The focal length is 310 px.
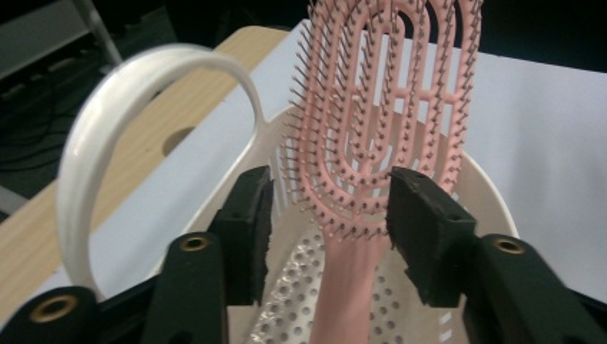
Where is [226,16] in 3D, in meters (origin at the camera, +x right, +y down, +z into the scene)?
(-0.330, -0.668, 1.327)

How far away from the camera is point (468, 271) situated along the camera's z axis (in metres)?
0.069

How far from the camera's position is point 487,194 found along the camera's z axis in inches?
4.31

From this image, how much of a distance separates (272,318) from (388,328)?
67 millimetres

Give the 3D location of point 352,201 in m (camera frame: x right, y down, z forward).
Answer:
(0.018, 0.011, 0.117)

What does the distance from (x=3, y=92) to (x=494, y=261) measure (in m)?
2.017

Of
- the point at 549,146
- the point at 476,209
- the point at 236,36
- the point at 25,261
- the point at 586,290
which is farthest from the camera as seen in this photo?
the point at 236,36

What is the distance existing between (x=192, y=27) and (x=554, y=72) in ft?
4.591

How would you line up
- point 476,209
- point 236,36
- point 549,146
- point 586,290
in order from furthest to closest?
point 236,36 → point 549,146 → point 586,290 → point 476,209

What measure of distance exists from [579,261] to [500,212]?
0.164 m

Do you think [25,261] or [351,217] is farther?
[25,261]

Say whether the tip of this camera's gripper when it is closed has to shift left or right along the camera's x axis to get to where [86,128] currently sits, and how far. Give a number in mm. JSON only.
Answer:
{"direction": "left", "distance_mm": 57}

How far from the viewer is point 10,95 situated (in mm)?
1457

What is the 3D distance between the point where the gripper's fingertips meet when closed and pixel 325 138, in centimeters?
2.9

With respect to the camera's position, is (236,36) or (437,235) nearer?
(437,235)

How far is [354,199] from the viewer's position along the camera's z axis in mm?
117

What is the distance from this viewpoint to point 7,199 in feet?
3.425

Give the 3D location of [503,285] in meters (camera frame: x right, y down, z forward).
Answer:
(0.035, 0.020, 0.055)

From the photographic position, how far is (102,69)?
5.178 feet

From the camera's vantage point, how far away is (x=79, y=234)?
0.229 ft

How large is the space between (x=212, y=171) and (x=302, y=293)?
13.1 cm

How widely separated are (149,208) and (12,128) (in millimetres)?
1563

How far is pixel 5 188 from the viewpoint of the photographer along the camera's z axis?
1105 mm

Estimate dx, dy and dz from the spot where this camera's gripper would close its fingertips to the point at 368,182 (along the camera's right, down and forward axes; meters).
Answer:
(0.014, -0.004, 0.002)

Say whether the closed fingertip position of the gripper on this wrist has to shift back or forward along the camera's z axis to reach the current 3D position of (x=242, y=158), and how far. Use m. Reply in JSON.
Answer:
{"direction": "forward", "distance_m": 0.021}

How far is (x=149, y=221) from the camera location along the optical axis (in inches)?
9.19
